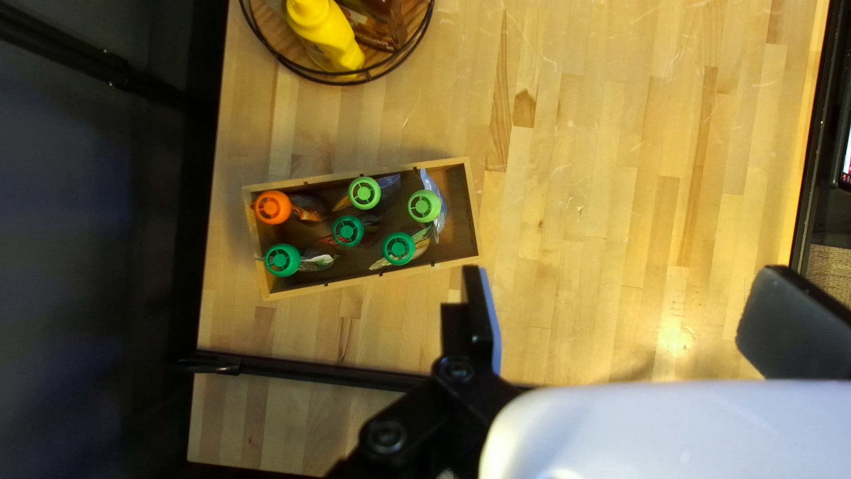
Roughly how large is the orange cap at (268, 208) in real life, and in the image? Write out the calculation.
Physical span ≈ 3.5 cm
Edges: (255, 212), (290, 202)
Span in the image = √((290 − 255)² + (212 − 202)²) = 36 px
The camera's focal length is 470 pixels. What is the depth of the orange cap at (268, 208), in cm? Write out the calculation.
Depth = focal length × physical span ÷ span in the image = 470 × 3.5 ÷ 36 = 45.7 cm
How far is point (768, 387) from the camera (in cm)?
8.0
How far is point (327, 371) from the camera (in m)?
0.614
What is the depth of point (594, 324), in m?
0.619
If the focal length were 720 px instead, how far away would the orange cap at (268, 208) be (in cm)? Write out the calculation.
Depth = focal length × physical span ÷ span in the image = 720 × 3.5 ÷ 36 = 70.0 cm
